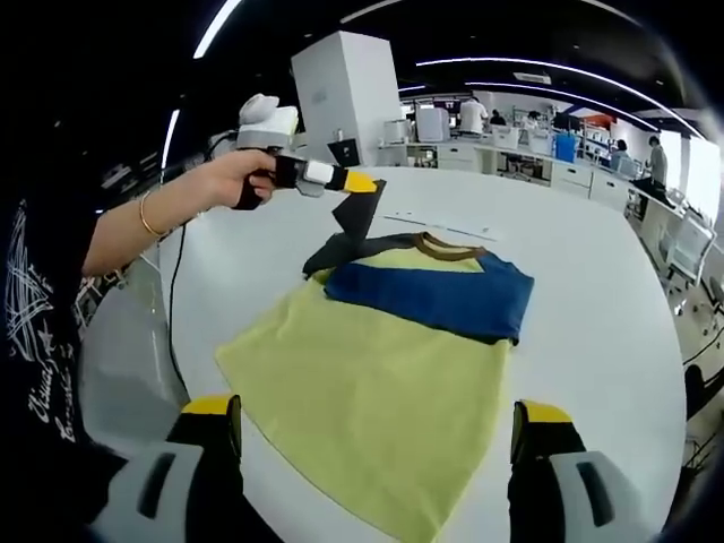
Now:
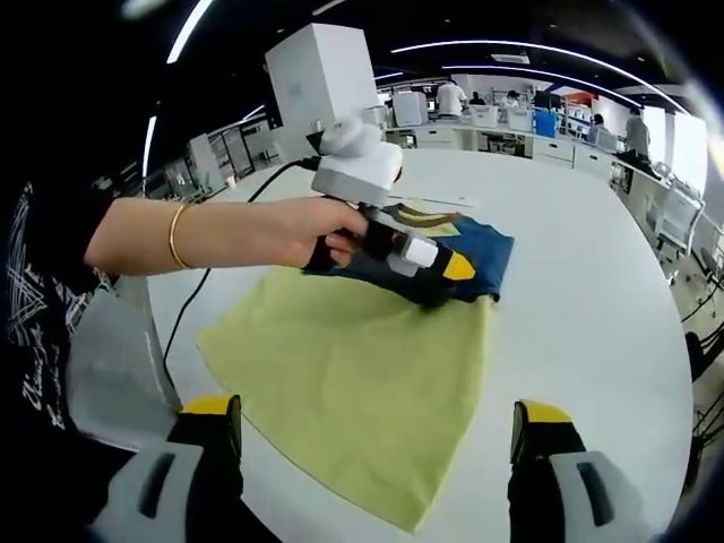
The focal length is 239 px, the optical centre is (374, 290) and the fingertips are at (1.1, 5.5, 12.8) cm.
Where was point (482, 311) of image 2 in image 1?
[501, 355]
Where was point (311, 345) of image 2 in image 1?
[334, 373]
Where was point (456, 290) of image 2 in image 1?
[477, 330]
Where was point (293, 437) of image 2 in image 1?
[313, 460]
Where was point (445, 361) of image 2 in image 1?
[462, 399]
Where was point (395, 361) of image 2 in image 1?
[415, 395]
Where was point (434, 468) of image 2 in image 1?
[448, 496]
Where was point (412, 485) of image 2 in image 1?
[425, 509]
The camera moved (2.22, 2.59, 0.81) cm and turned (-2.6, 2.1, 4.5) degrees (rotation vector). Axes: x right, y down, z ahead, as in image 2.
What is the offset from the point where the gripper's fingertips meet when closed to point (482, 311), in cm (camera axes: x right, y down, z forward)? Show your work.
Same point in image 1: (501, 355)
Lens distortion: too large to triangulate
Estimated depth ~ 23.2 cm
Right of the camera ~ 11.4 cm
Down from the camera ~ 2.2 cm
From the fingertips = (right, down, depth) - fingertips = (11.4, 2.2, 23.2) - (1.1, 5.5, 12.8) = (10.3, -3.3, 10.4) cm
Between the fingers? no
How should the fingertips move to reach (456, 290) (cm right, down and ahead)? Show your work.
Same point in image 1: (477, 330)
Lens distortion: too large to triangulate
Estimated depth ~ 26.4 cm
Right of the camera ~ 9.5 cm
Down from the camera ~ 0.0 cm
From the fingertips = (right, down, depth) - fingertips = (9.5, 0.0, 26.4) - (1.1, 5.5, 12.8) = (8.4, -5.5, 13.6) cm
Between the fingers? no
